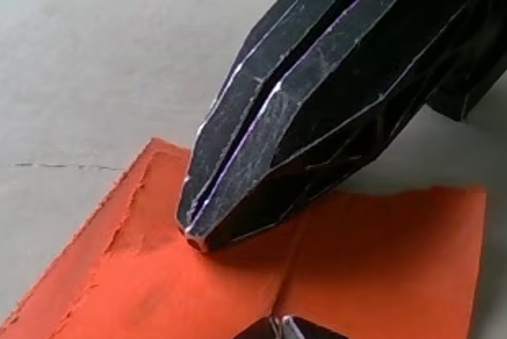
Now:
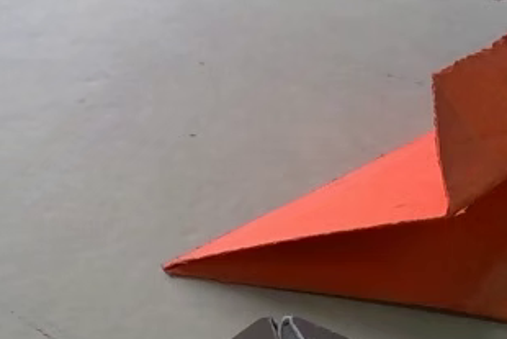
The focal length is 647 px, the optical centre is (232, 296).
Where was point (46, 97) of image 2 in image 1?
out of view
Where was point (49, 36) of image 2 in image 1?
out of view
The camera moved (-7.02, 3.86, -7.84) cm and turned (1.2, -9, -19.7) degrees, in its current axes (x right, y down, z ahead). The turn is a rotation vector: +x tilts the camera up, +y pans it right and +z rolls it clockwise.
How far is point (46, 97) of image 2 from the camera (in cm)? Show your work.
Same point in image 1: out of view, so can't triangulate
Depth by eye ≈ 18.5 cm
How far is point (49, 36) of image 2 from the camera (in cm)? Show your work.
Same point in image 1: out of view, so can't triangulate
Depth by eye ≈ 20.7 cm
